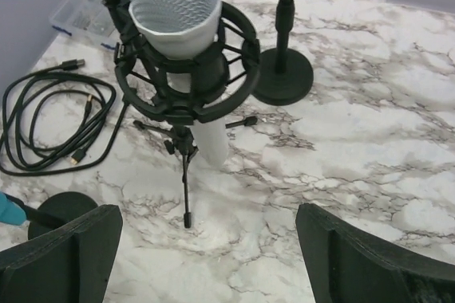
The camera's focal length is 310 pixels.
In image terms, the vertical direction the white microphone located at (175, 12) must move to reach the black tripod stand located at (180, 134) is down.
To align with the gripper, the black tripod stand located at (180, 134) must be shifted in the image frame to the right.
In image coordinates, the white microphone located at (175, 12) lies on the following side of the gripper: left.
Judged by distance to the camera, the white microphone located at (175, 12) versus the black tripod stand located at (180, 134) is closer.
